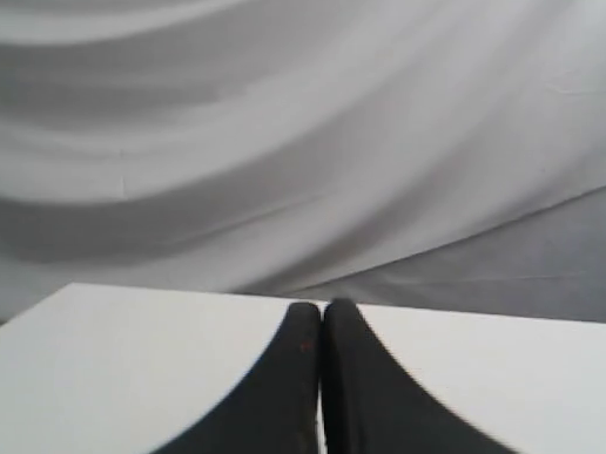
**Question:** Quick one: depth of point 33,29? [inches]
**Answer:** Approximately 43.8 inches

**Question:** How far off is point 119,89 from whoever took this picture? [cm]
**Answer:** Approximately 114.3 centimetres

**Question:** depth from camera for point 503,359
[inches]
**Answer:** Approximately 22.7 inches

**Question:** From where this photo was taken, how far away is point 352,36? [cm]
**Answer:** Approximately 107.3 centimetres

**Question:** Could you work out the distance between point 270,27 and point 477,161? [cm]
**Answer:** Approximately 47.3 centimetres

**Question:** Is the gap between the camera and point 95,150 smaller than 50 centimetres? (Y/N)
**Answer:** N

